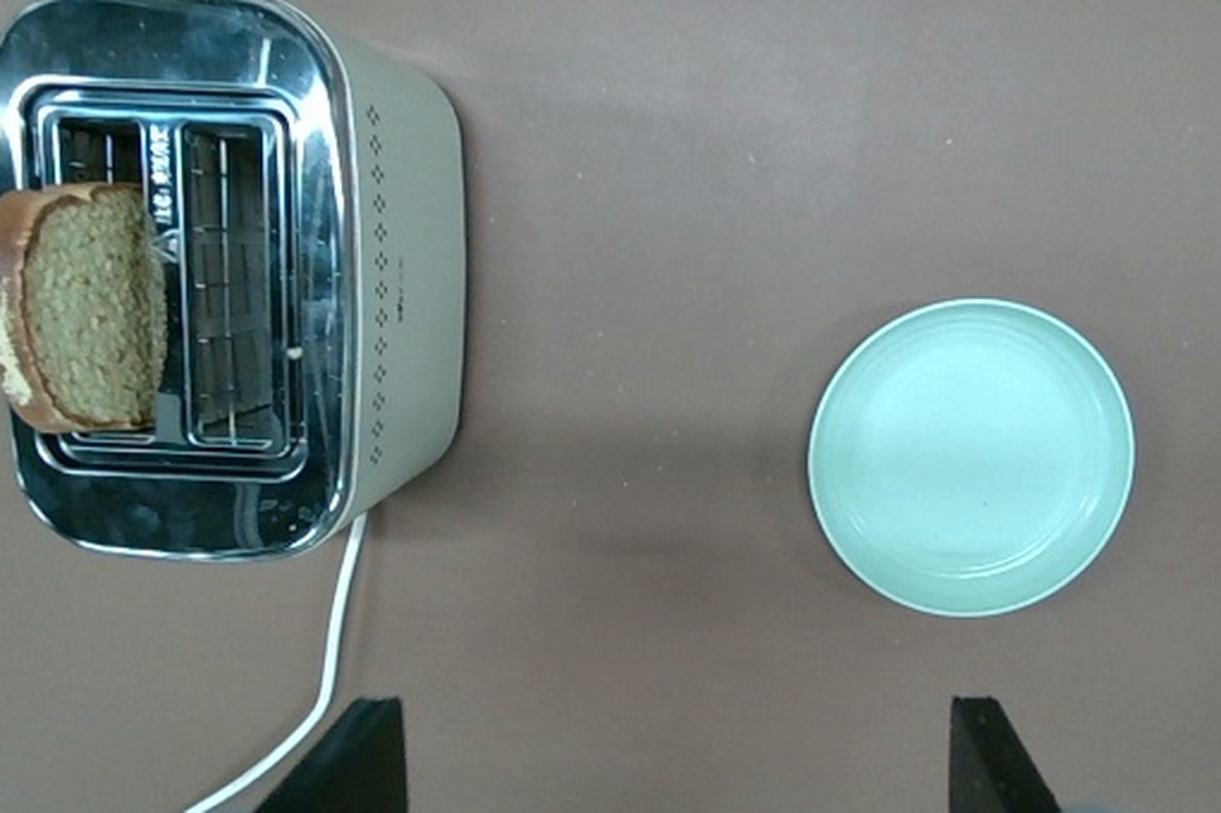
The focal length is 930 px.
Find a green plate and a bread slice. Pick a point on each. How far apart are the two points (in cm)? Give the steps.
Green plate: at (973, 433), depth ≈ 58.0 cm
Bread slice: at (70, 271), depth ≈ 37.1 cm
Offset across the image ≈ 42.5 cm
Depth offset = 58.0 - 37.1 = 20.9 cm
Straight-line distance = sqrt(offset across the image^2 + depth offset^2) = sqrt(42.5^2 + 20.9^2) = 47.4 cm
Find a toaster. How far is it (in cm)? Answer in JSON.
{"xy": [292, 154], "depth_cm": 38.7}
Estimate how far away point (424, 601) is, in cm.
60.3
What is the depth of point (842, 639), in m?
0.604
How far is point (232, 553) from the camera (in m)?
0.413
